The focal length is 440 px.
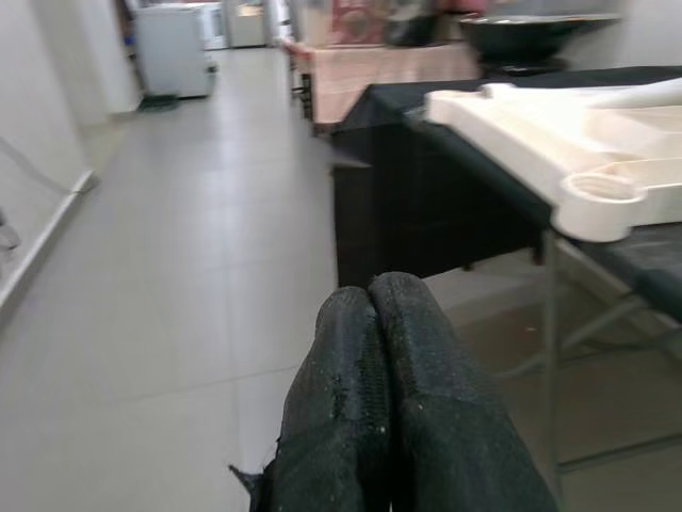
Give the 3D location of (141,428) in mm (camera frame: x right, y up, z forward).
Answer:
(-419, -359, 900)

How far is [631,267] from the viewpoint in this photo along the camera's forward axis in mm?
331

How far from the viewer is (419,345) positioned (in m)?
0.069

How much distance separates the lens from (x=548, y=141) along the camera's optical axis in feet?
1.482

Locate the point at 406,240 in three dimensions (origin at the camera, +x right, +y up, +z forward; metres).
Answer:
(0.135, 0.032, 0.936)

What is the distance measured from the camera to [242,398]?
964 millimetres

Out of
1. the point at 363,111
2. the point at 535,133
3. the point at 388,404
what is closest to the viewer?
the point at 388,404

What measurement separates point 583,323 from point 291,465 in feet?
4.131

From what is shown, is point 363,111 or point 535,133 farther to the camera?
point 363,111

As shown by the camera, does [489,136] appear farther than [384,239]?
No

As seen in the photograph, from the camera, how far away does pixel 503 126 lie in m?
0.491

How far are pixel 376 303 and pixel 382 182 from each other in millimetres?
798

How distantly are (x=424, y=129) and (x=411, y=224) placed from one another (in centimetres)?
30.4

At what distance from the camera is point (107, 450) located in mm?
860

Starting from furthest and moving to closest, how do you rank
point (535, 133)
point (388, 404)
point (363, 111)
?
point (363, 111), point (535, 133), point (388, 404)

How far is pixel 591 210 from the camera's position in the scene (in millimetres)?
348

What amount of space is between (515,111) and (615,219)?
0.757 feet

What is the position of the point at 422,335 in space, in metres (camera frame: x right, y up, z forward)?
(0.013, -0.013, 0.072)

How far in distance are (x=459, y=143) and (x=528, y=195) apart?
156mm

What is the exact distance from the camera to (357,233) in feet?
3.088

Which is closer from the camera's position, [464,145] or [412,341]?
[412,341]

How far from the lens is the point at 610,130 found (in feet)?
1.619

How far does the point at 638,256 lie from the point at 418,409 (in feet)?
1.156
